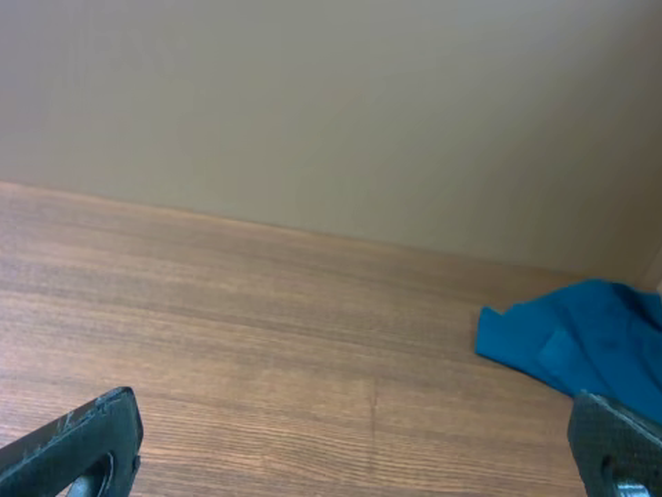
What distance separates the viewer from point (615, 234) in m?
0.625

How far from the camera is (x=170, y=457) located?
11.31 inches

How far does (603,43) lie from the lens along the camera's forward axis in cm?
50.0

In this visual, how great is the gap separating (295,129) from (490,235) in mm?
310

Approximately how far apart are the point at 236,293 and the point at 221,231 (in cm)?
14.2

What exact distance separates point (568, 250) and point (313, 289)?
404 millimetres

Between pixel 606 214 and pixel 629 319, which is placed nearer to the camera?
pixel 629 319

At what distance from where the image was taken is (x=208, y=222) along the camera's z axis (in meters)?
0.601

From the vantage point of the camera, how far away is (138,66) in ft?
1.753

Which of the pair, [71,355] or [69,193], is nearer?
[71,355]

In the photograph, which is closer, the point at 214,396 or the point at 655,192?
the point at 214,396

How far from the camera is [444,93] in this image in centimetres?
53.6

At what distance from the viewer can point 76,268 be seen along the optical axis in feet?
1.502

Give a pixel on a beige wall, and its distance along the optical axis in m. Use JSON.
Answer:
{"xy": [341, 112], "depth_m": 0.553}

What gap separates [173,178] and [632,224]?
64.7 centimetres

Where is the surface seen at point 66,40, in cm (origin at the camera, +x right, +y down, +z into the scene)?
(-29.6, -23.4, 52.3)

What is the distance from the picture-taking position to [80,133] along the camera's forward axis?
1.887ft

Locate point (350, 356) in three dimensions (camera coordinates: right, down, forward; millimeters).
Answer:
(19, 97, 401)
